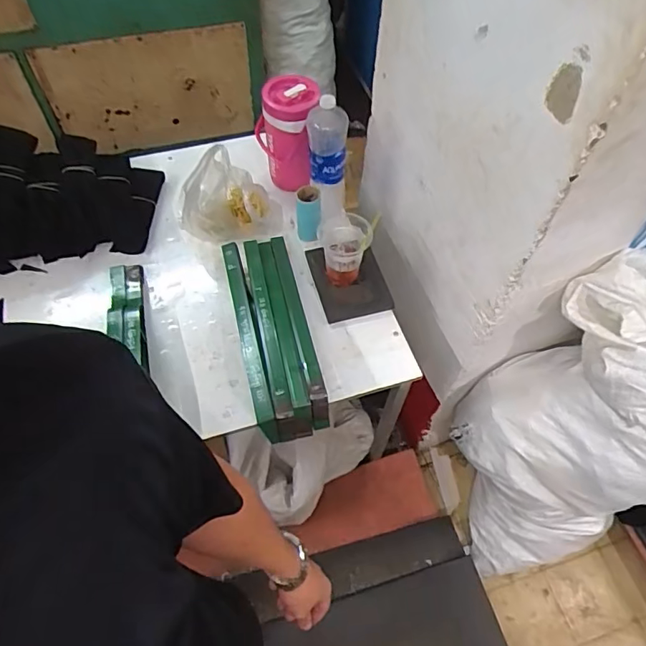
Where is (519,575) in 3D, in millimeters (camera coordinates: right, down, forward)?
(595, 765, 1555)

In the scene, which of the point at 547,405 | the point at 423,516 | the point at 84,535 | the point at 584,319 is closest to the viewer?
the point at 84,535

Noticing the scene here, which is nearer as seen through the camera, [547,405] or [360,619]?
[547,405]

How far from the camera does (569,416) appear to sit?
3.453 ft

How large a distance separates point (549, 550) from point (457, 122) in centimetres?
118.5

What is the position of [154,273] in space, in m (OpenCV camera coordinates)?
(-0.391, -0.114, 1.190)

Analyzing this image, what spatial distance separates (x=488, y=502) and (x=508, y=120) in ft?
3.69

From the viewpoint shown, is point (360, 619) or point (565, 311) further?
point (360, 619)

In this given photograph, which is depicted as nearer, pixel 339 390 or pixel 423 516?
pixel 339 390

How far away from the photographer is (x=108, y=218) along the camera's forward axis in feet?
3.87

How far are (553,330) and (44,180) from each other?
1.18 m

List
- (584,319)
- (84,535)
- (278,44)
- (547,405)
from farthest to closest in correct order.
(278,44) → (547,405) → (584,319) → (84,535)

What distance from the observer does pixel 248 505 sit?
512 mm

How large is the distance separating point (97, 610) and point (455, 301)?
1.02 metres

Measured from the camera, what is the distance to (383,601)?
4.565ft

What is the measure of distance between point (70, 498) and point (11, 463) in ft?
0.09

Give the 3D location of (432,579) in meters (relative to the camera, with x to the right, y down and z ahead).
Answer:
(0.301, 0.706, 1.416)

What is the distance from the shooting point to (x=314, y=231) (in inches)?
46.92

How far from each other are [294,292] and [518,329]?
50.1 centimetres

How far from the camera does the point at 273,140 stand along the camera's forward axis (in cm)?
120.5

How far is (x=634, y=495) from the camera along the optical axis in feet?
3.32

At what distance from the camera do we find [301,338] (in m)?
1.07

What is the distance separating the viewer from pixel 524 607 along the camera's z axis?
1.51 meters
